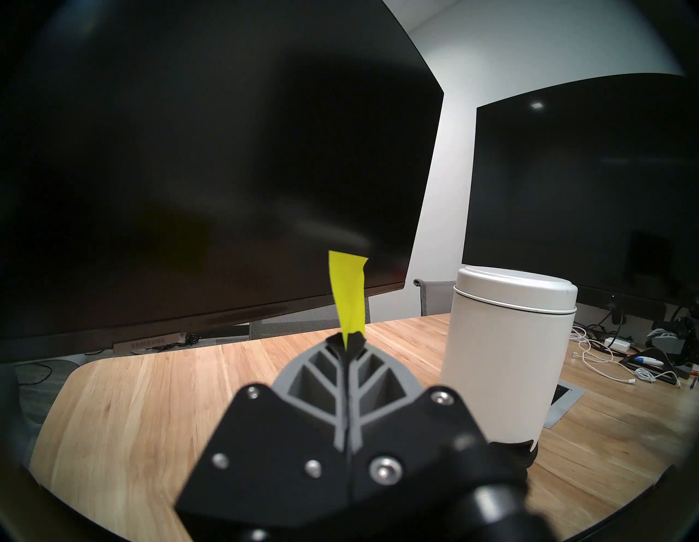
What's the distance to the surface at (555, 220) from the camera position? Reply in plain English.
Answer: Around 111cm.
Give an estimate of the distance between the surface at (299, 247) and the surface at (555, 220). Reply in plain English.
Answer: My estimate is 134cm.
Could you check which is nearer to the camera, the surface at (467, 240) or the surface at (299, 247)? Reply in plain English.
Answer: That's the surface at (299, 247).
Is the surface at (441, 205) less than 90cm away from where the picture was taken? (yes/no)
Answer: no
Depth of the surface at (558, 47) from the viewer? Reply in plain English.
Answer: Somewhere near 106cm.
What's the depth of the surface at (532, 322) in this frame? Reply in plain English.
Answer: Around 29cm.
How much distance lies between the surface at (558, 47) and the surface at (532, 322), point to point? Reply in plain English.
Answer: approx 175cm
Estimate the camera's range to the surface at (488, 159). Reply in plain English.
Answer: Depth: 140cm.
